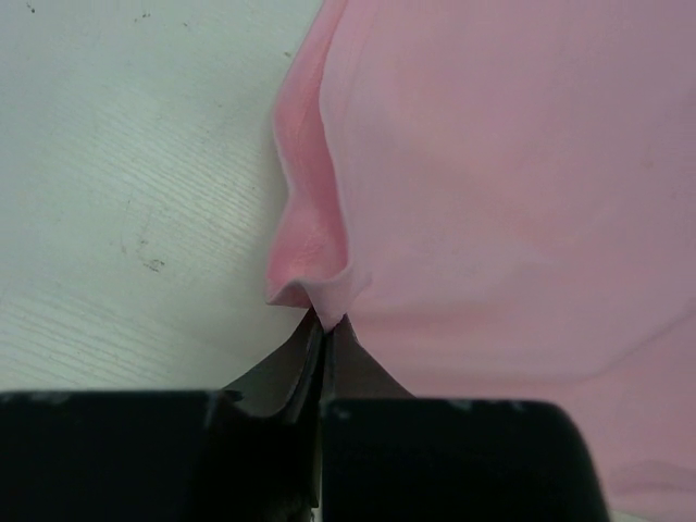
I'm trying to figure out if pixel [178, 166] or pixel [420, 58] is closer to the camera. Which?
Pixel [178, 166], by the look of it.
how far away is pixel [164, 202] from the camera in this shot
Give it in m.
Around 0.210 meters.
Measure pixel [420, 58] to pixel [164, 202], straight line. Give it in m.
Just about 0.163 meters.
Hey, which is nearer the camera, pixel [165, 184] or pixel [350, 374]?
That's pixel [350, 374].
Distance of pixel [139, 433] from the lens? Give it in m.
About 0.031 meters.
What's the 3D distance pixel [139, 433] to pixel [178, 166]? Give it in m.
About 0.202 meters.
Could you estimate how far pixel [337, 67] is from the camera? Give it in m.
I'd estimate 0.229 meters.
